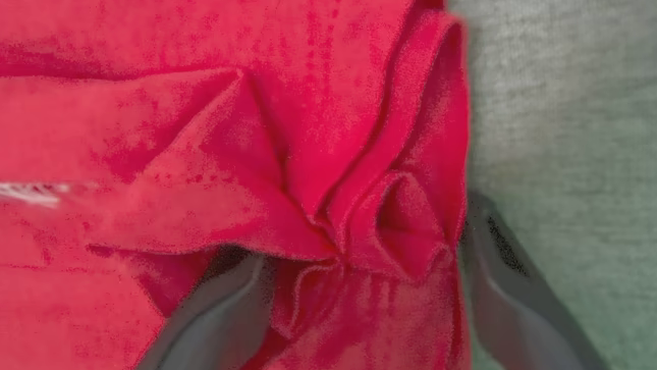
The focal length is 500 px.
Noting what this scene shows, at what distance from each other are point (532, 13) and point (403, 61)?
0.075ft

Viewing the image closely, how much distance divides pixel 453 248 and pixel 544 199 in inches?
0.74

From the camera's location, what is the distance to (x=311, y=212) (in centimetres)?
9.3

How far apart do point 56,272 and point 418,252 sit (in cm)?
9.3

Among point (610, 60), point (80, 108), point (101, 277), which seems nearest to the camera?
point (610, 60)

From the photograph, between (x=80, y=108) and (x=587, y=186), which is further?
(x=80, y=108)

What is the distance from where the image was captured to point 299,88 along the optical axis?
9.2 centimetres

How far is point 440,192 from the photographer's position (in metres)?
0.092

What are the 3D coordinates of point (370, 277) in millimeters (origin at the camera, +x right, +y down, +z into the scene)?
(8, 19, 100)

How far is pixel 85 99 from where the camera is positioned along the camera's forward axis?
0.103 meters

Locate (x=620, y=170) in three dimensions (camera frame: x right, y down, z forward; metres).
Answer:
(0.049, -0.002, 0.081)

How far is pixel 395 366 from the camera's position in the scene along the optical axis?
0.331ft

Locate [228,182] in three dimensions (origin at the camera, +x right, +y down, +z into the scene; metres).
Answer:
(-0.018, 0.000, 0.089)

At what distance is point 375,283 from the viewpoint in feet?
0.327

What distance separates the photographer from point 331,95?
9.0 centimetres

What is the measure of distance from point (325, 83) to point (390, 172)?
0.020m

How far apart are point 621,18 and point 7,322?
0.160 metres

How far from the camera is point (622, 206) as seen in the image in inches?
3.21

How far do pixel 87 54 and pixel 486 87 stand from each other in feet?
0.260

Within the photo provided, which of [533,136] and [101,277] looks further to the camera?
[101,277]

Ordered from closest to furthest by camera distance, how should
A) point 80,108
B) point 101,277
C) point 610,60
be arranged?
point 610,60
point 80,108
point 101,277

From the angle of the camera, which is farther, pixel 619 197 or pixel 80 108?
pixel 80 108

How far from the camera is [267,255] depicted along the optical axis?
0.308ft
